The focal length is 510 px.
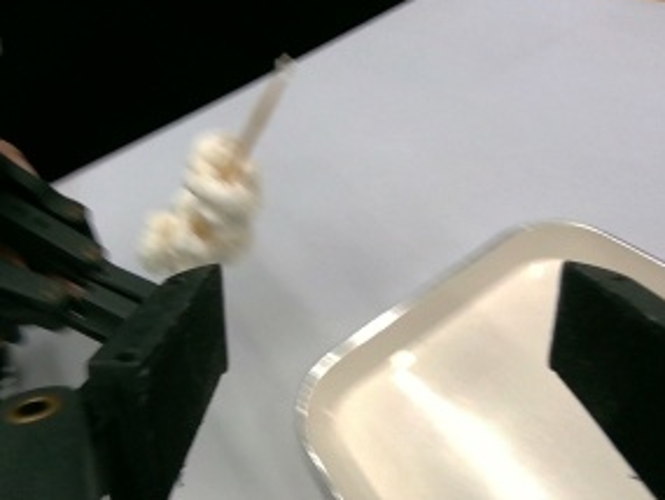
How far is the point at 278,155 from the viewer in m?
0.373

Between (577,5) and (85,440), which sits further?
(577,5)

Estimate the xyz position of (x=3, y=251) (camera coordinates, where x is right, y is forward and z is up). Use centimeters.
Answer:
(-13.0, 20.3, -0.1)

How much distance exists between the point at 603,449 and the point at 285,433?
11.8cm

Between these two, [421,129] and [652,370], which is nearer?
[652,370]

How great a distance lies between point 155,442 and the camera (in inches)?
2.64

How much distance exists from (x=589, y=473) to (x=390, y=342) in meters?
0.085

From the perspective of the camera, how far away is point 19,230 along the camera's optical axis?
0.194 m

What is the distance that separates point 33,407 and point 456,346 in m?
0.172

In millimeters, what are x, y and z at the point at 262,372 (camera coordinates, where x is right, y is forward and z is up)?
(-32, 235, -57)

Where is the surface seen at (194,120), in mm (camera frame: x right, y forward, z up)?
(-124, 464, 117)

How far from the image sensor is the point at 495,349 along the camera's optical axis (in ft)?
0.669

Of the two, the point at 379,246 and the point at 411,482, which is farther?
the point at 379,246

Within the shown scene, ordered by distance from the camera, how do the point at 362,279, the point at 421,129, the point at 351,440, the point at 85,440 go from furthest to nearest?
the point at 421,129 > the point at 362,279 > the point at 351,440 > the point at 85,440

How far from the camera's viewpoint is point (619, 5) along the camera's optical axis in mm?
380

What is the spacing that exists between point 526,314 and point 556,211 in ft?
0.221

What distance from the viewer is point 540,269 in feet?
0.740

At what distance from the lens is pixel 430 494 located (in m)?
0.172

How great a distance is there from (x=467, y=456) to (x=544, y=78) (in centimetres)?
26.8

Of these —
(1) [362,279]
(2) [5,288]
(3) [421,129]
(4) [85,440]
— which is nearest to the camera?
(4) [85,440]

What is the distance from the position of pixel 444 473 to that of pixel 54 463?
0.150m

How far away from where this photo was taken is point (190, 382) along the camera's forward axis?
0.081 metres

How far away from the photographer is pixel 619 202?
24.3 cm
